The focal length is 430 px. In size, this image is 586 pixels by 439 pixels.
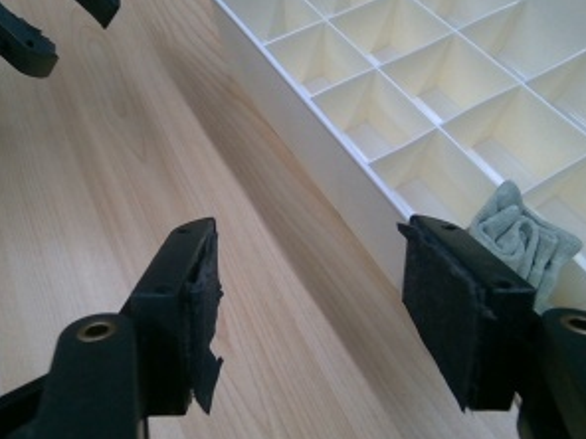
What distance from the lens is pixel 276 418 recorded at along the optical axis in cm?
21.7

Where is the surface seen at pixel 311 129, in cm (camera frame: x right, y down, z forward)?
(1.0, -4.8, 23.1)

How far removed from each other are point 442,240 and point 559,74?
25.4 centimetres

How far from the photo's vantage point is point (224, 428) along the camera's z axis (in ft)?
0.707

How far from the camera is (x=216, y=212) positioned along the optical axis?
278 millimetres

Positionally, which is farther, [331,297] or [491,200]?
[331,297]

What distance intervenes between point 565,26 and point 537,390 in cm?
29.8

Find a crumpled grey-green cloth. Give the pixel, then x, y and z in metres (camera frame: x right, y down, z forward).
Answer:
[521,240], at (0.103, 0.009, 0.197)

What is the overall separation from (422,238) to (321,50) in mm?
250

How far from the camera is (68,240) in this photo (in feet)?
0.889

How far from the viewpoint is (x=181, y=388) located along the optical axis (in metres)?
0.070

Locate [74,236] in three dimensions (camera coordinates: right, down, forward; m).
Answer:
(-0.142, 0.011, 0.272)

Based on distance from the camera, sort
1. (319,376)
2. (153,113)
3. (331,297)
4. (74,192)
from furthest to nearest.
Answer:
(153,113) → (74,192) → (331,297) → (319,376)

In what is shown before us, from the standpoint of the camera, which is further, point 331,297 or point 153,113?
point 153,113

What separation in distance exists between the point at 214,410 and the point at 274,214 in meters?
0.119

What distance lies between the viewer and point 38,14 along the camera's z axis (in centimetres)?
39.0

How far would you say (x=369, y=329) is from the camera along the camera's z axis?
23.8 centimetres

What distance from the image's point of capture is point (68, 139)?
0.313 metres
